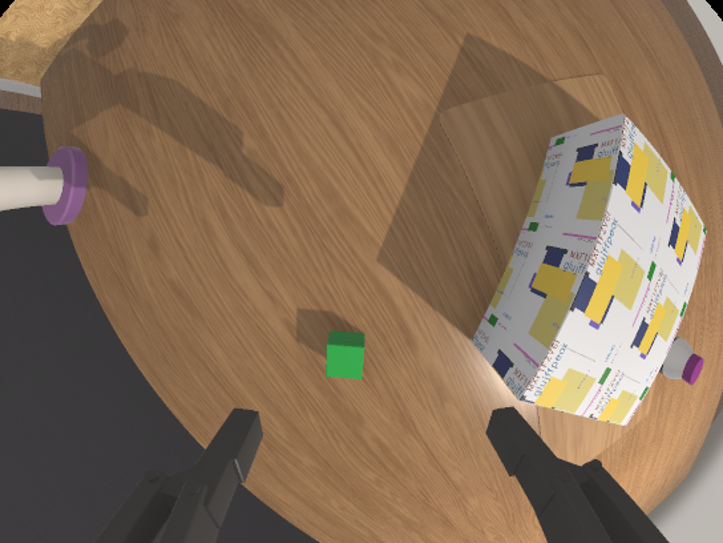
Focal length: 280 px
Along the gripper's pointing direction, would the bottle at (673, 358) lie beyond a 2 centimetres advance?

Yes

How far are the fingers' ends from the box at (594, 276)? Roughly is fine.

Approximately 14 centimetres

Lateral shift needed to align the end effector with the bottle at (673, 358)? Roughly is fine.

31 centimetres right

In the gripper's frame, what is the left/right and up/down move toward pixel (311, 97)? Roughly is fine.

4 centimetres left, 17 centimetres up

